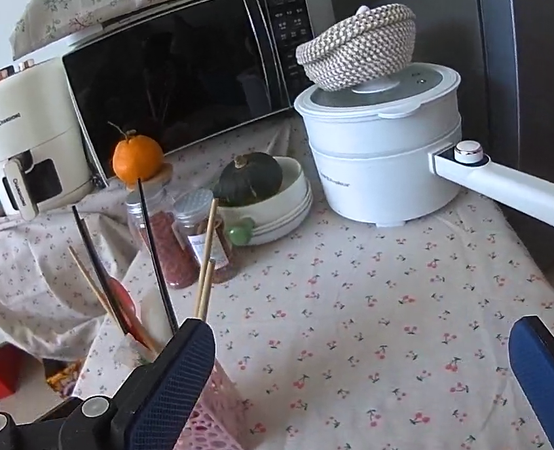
Input: how far away is the spot at (x=204, y=122) from the camera in this shot
Give it in cm. Round it. Write numbers in words.
Output: seventy-one centimetres
Input: The holder located at (x=213, y=418) vs the spot at (x=86, y=369): is the first one farther from the camera? (Y/N)
Output: N
Input: Find the real distance, not the image one, between the holder located at (x=213, y=418) and the spot at (x=42, y=403). Give it in cm. Round it. Write numbers in words.
Output: eighty-seven centimetres
Input: The spot at (x=460, y=391) is how far from the spot at (x=518, y=165), in cm? Round it. Write numbers in words.
Output: forty-one centimetres
Input: How far apart, point to point, are the spot at (x=86, y=369) and the spot at (x=117, y=39), in cm? Round it. Write numbers in words.
Output: fifty-one centimetres
